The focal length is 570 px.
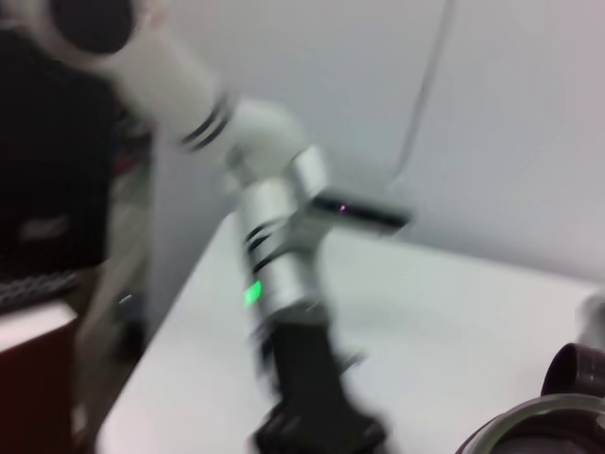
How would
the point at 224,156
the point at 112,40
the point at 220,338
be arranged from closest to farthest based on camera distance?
the point at 112,40, the point at 224,156, the point at 220,338

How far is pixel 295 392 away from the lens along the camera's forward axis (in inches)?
14.49

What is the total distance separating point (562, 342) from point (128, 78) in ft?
1.723

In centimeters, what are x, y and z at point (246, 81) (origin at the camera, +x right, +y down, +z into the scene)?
(-8.5, -20.2, 78.4)

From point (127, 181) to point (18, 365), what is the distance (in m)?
1.390

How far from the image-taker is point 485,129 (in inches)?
28.93

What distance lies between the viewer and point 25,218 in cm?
73.9

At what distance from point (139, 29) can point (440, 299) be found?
1.478 ft

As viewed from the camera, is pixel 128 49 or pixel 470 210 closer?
pixel 128 49

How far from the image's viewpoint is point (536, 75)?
27.05 inches

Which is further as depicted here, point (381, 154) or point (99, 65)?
point (381, 154)

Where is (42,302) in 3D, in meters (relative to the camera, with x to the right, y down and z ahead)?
(-0.397, 0.107, 0.861)

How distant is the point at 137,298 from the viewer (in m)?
1.624

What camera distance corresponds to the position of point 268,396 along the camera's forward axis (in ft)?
1.706

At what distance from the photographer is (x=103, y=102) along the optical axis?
0.744 metres

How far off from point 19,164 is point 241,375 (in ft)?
1.305

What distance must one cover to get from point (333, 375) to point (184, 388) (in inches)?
7.43

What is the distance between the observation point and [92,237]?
811mm

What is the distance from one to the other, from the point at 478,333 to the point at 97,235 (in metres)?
0.527

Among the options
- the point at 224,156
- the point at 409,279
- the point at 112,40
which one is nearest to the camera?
the point at 112,40

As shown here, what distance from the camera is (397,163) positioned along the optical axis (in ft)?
2.588

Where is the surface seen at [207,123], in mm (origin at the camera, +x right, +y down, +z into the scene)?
(-76, -80, 431)

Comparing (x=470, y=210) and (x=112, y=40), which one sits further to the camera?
(x=470, y=210)
